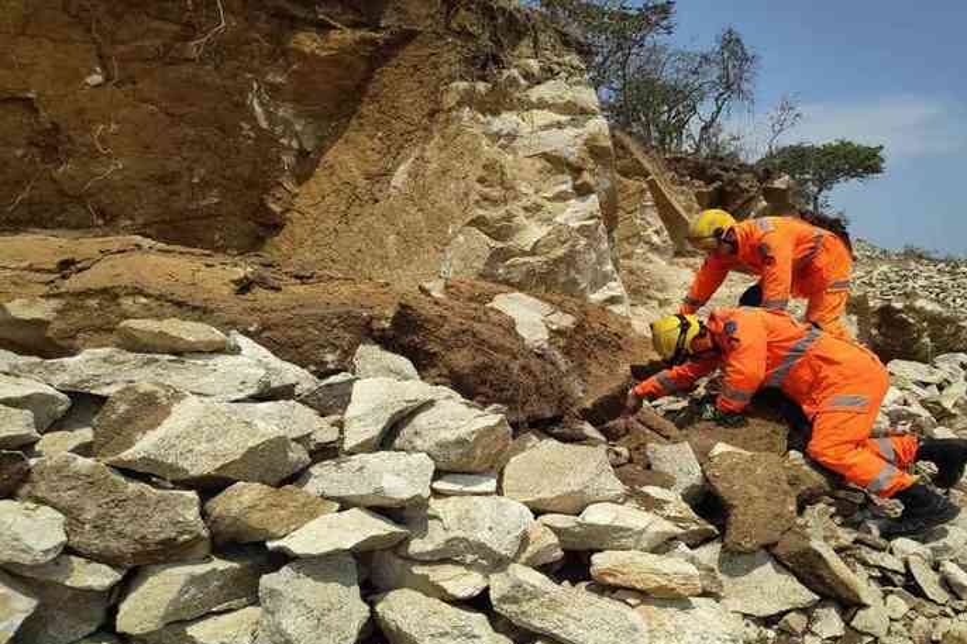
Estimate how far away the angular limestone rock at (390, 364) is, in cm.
322.1
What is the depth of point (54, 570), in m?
1.993
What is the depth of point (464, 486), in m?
2.695
